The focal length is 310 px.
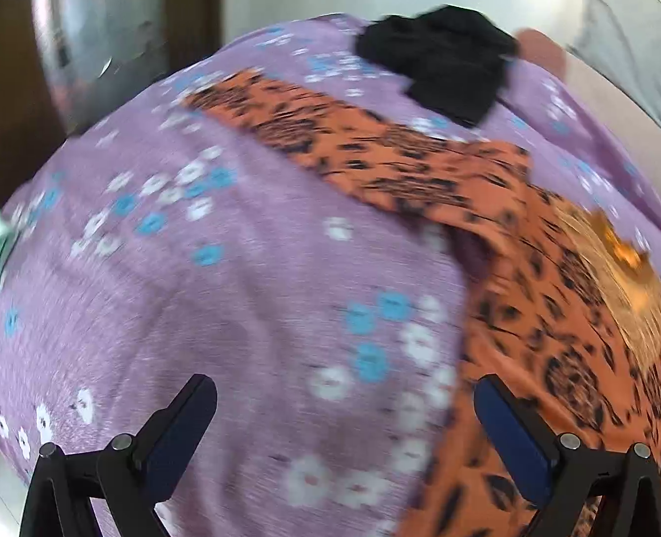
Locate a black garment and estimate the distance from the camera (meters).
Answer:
(444, 68), 0.369 meters

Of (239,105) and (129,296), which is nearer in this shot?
(129,296)

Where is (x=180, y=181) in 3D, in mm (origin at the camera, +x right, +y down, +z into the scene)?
(-130, -77, 234)

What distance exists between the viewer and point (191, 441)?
0.08m

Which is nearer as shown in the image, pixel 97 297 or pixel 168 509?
pixel 168 509

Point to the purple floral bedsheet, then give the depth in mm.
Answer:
(246, 286), 184 mm

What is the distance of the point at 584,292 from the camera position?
224mm

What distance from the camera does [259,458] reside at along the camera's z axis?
12.7 centimetres

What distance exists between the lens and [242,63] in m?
0.42

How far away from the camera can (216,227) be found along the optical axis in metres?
0.21

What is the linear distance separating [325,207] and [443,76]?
1.081 ft

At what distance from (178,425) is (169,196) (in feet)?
0.66

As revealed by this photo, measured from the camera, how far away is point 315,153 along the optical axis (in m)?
0.26

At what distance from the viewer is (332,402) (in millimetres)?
149

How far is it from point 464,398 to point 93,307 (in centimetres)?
24.1

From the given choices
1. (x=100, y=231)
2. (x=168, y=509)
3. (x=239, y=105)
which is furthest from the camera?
(x=239, y=105)

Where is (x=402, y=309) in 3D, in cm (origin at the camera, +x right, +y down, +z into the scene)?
(4.6, 2.6, 19.0)

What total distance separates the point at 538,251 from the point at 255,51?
553 mm

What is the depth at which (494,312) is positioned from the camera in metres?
0.19
